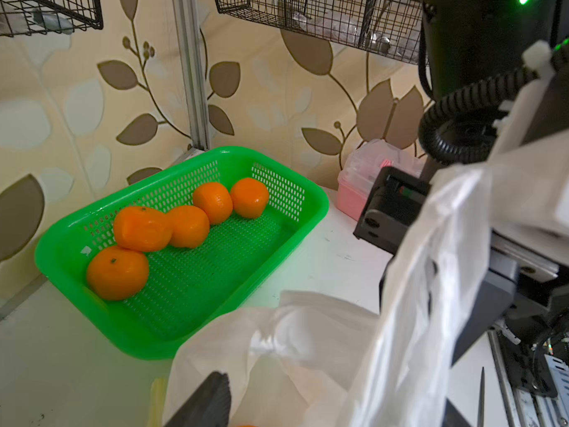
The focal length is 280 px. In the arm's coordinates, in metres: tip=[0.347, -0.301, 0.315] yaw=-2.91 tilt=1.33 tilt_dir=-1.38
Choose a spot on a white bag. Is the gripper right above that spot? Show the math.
White bag: pixel (367, 384)
Where the gripper would land: below the picture
Gap right in the picture ≈ 0.011 m
Gap up in the picture ≈ -0.006 m (measured parallel to the ground, though from here the point appears above the landing spot)
Picture right, in the arm's axes = (cos(yaw), sin(yaw)) = (cos(-2.91), sin(-2.91)) = (-0.973, -0.230)
Picture up, in the arm's axes = (-sin(yaw), cos(yaw)) = (0.230, -0.973)
Move = gap right × picture right + gap up × picture up = 0.011 × (-0.973, -0.230) + (-0.006) × (0.230, -0.973) = (-0.012, 0.003) m
New position = tip + move = (0.347, -0.301) + (-0.012, 0.003) = (0.335, -0.298) m
Distance to move = √((-0.012)² + 0.003²) = 0.012 m
Lined up (within 0.02 m)? 0.012 < 0.02, so yes
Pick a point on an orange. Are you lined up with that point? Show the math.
Orange: pixel (117, 272)
Where the gripper would land: below the picture
Gap right in the picture ≈ -0.251 m
Gap up in the picture ≈ 0.216 m
Picture right, in the arm's axes = (cos(yaw), sin(yaw)) = (cos(-2.91), sin(-2.91)) = (-0.973, -0.230)
Picture up, in the arm's axes = (-sin(yaw), cos(yaw)) = (0.230, -0.973)
Move = gap right × picture right + gap up × picture up = -0.251 × (-0.973, -0.230) + 0.216 × (0.230, -0.973) = (0.294, -0.152) m
New position = tip + move = (0.347, -0.301) + (0.294, -0.152) = (0.641, -0.453) m
Distance to move = √(0.294² + (-0.152)²) = 0.331 m
Lined up (within 0.02 m)? 0.331 ≥ 0.02, so no
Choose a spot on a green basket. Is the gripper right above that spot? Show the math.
Green basket: pixel (200, 282)
Where the gripper would land: below the picture
Gap right in the picture ≈ -0.157 m
Gap up in the picture ≈ 0.251 m
Picture right, in the arm's axes = (cos(yaw), sin(yaw)) = (cos(-2.91), sin(-2.91)) = (-0.973, -0.230)
Picture up, in the arm's axes = (-sin(yaw), cos(yaw)) = (0.230, -0.973)
Move = gap right × picture right + gap up × picture up = -0.157 × (-0.973, -0.230) + 0.251 × (0.230, -0.973) = (0.210, -0.208) m
New position = tip + move = (0.347, -0.301) + (0.210, -0.208) = (0.557, -0.509) m
Distance to move = √(0.210² + (-0.208)²) = 0.296 m
Lined up (within 0.02 m)? 0.296 ≥ 0.02, so no
